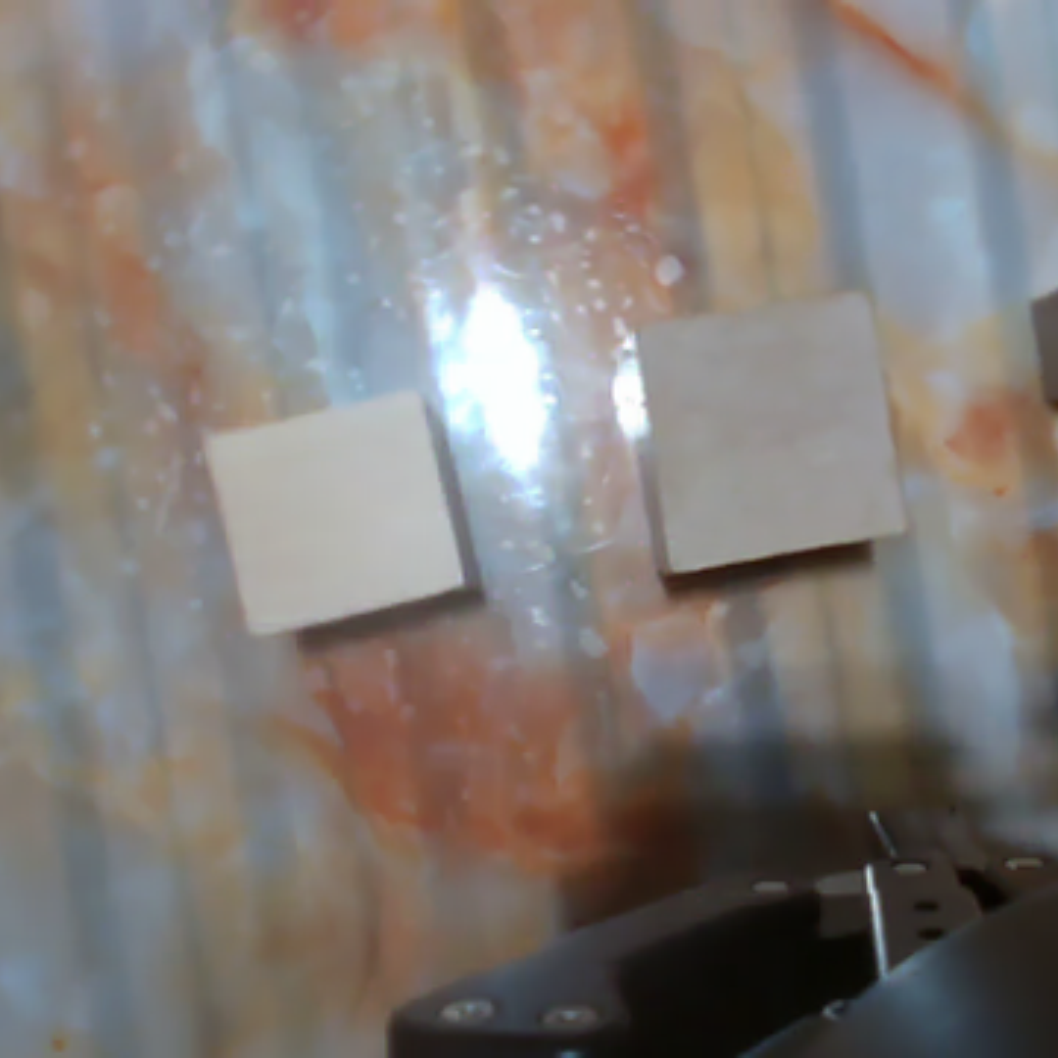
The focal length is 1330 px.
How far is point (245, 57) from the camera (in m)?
0.36
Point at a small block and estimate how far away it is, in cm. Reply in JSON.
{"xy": [336, 495], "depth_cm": 30.9}
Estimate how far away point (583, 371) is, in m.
0.36
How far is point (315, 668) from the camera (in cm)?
35.5
